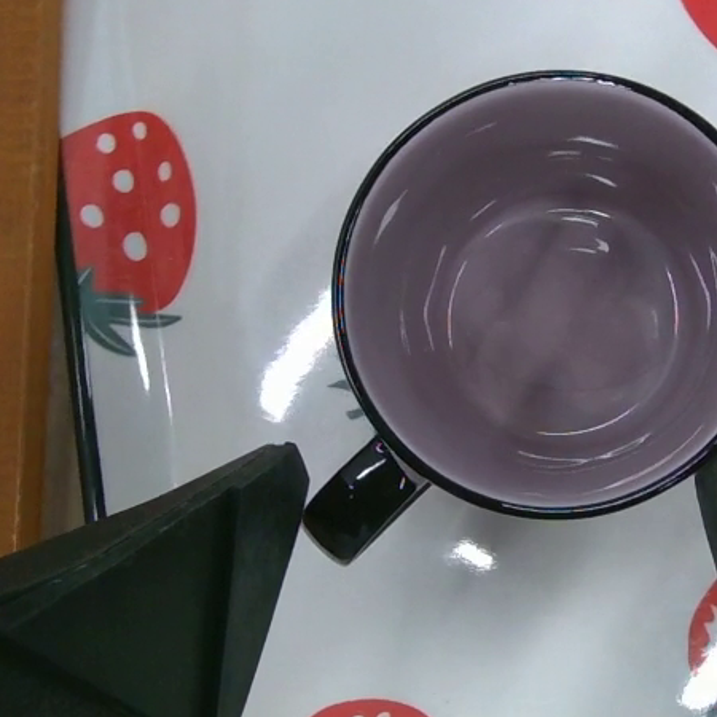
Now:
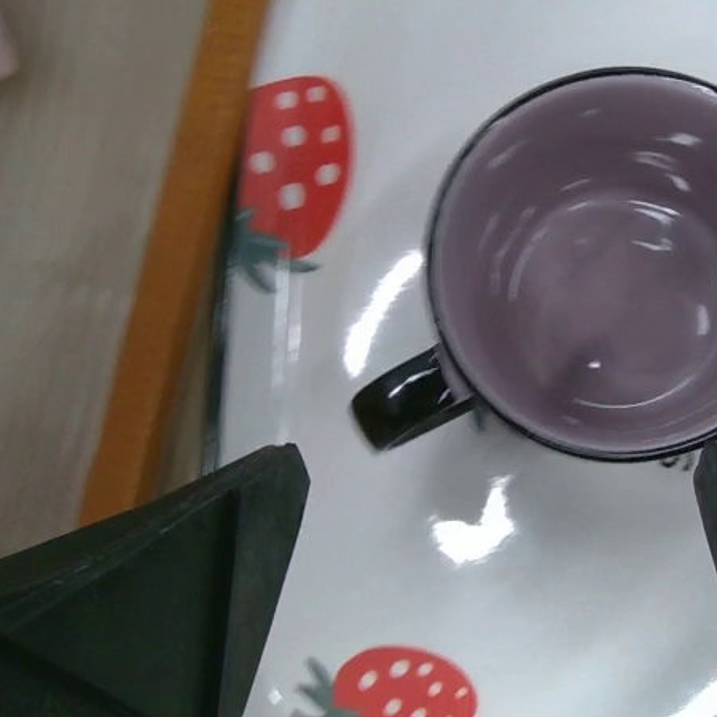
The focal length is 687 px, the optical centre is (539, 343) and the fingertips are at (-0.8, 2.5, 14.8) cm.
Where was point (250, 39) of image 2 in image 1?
[48, 84]
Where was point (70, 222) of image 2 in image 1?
out of view
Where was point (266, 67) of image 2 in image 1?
[73, 111]
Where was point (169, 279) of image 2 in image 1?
[8, 362]
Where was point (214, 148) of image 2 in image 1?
[29, 210]
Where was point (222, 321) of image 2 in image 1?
[85, 391]
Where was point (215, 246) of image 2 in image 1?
[59, 316]
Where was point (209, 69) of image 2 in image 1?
[0, 123]
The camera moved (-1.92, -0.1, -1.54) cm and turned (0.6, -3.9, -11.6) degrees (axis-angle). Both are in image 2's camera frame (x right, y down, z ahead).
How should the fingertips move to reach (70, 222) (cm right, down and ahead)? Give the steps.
In image 1: out of view, so can't triangulate
Estimated depth ≈ 26.0 cm
Right of the camera ≈ -18.0 cm
Down from the camera ≈ -4.6 cm
From the fingertips = (right, down, depth) − fingertips = (-18.0, -4.6, 26.0) − (-0.8, 2.5, 14.8) = (-17.2, -7.1, 11.2) cm
Would closing now pinch that exact spot? no
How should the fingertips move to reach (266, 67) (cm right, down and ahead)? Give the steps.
In image 1: (73, 111)
Lens distortion: small
Without the rotation = (73, 111) rotated by (-0.6, 3.9, 11.6) degrees = (192, 48)
Disparity in x = 192 − 266 = -74 px
Pixels from centre = 192 − 539 = -347 px
Depth = (focal length × move right − pixels from centre × move ahead) / disparity = (687 × (-1.92) − (-347) × (-1.54)) / (-74) = (-1319.04 − 534.38) / (-74) = -1853.42 / (-74) = 25.0 cm
Right of the camera = (x − centre x) × depth / focal length = (266 − 539) × 25.0 / 687 = -9.9 cm
Down from the camera = (y − centre y) × depth / focal length = (67 − 343) × 25.0 / 687 = -10.0 cm
From the fingertips = (right, down, depth) − fingertips = (-9.9, -10.0, 25.0) − (-0.8, 2.5, 14.8) = (-9.1, -12.5, 10.2) cm
Would closing now pinch that exact spot? no
